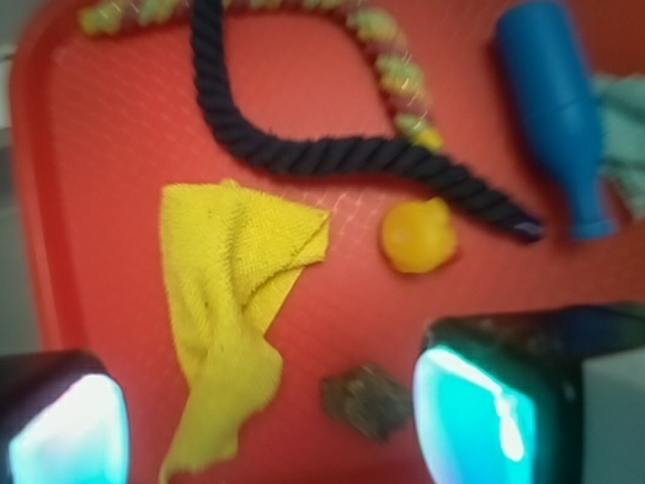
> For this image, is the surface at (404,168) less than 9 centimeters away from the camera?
no
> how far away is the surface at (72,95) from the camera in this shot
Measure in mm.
209 millimeters
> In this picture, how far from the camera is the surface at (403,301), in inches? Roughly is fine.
8 inches
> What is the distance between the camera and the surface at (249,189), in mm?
201 millimeters
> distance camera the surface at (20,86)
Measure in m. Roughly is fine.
0.20 meters
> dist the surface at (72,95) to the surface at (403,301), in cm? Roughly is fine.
21 centimeters
